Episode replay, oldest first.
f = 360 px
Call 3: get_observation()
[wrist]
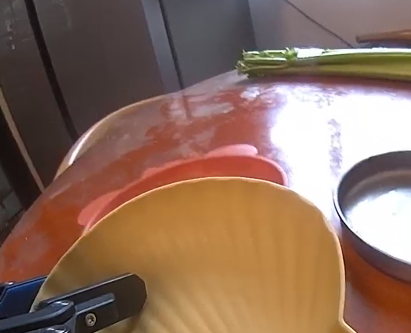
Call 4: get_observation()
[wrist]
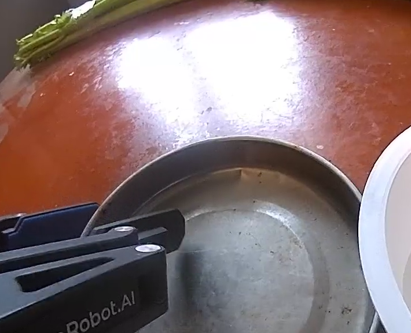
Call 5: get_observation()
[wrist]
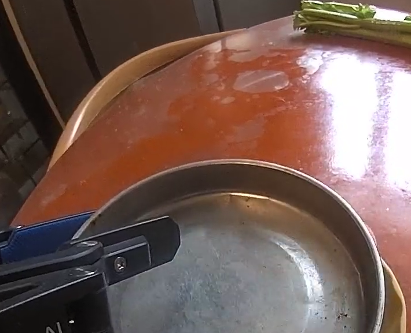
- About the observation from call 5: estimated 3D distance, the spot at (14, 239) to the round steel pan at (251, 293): 11 cm
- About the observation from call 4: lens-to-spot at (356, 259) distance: 13 cm
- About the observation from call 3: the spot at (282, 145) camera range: 36 cm
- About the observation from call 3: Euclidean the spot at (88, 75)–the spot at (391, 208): 106 cm
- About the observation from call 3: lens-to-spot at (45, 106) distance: 130 cm
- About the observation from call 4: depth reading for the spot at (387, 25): 24 cm
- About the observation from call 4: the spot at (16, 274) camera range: 7 cm
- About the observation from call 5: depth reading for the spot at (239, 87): 38 cm
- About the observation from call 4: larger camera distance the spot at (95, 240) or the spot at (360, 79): the spot at (360, 79)
